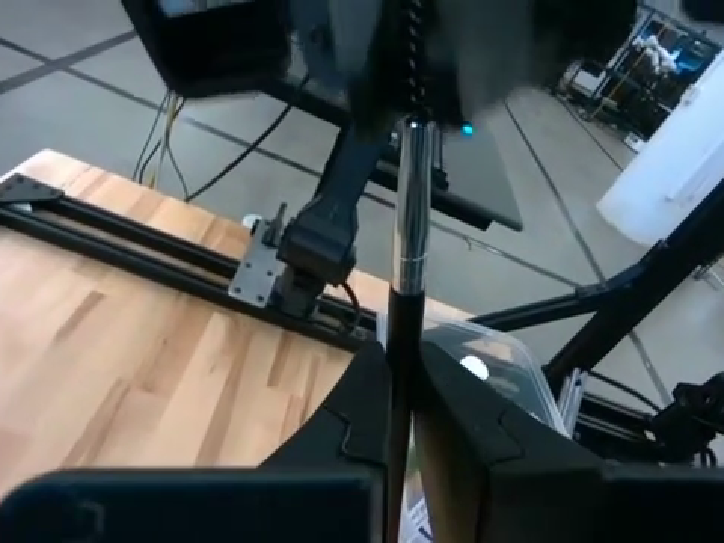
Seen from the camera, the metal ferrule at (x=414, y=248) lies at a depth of 0.09 m.
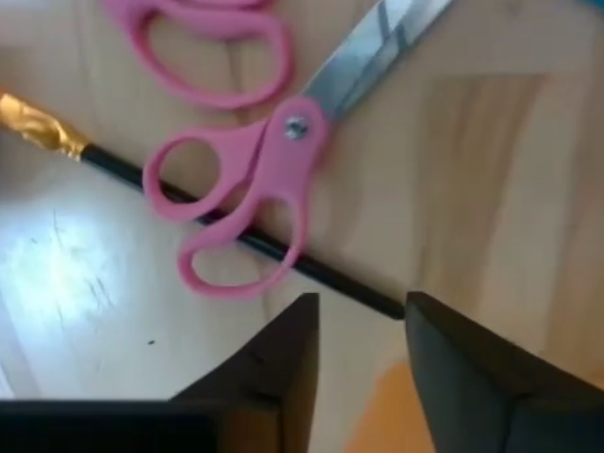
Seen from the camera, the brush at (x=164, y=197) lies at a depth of 0.15 m.
